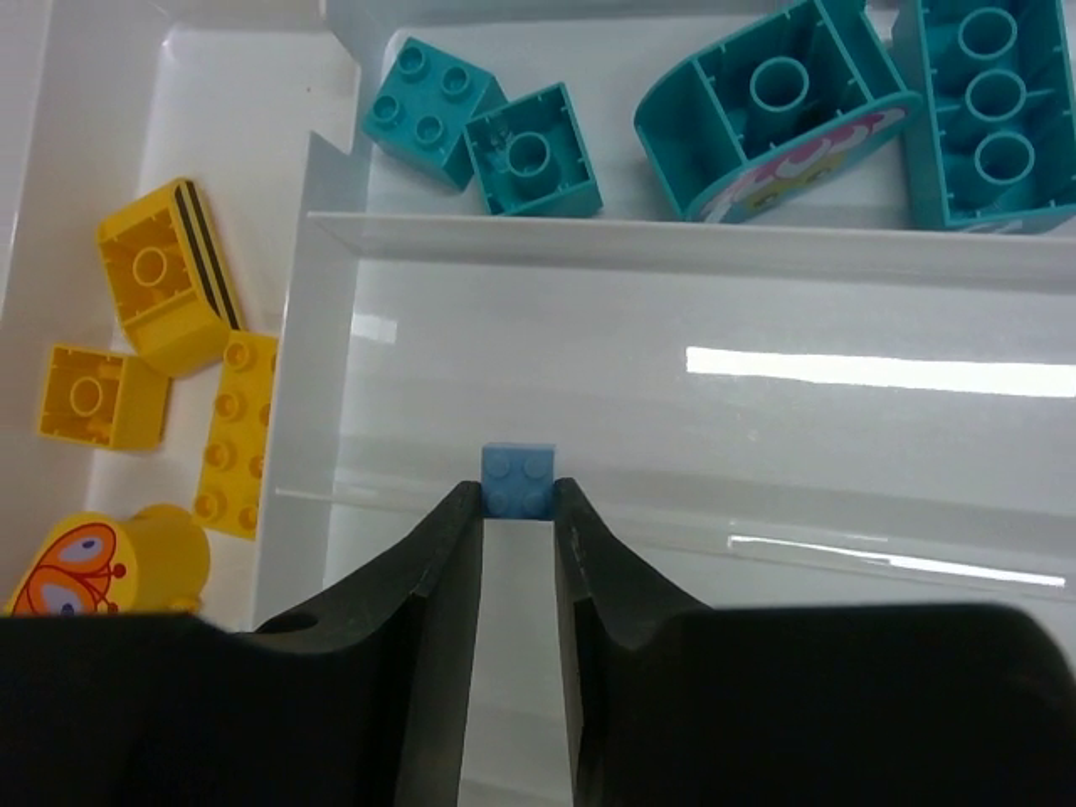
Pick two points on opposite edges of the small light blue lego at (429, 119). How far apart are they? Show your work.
True size: about 3.2 cm
Endpoints: (410, 163), (458, 59)
Size in the image = sqrt((458 - 410)^2 + (163 - 59)^2) = 115 px
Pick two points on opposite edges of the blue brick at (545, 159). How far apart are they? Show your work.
True size: about 3.1 cm
Endpoints: (479, 181), (583, 147)
Size in the image = sqrt((583 - 479)^2 + (181 - 147)^2) = 109 px
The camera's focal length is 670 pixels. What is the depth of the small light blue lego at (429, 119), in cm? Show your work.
Distance = focal length * true size / size in the image = 670 * 3.2 / 115 = 18.6 cm
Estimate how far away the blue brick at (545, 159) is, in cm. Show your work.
Distance = focal length * true size / size in the image = 670 * 3.1 / 109 = 19.1 cm
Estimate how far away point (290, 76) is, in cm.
23.2
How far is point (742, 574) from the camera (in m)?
0.188
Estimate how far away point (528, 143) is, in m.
0.187
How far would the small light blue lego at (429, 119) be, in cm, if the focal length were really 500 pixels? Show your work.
Distance = focal length * true size / size in the image = 500 * 3.2 / 115 = 13.9 cm
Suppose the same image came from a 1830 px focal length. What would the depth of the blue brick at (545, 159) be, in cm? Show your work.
Distance = focal length * true size / size in the image = 1830 * 3.1 / 109 = 52.0 cm
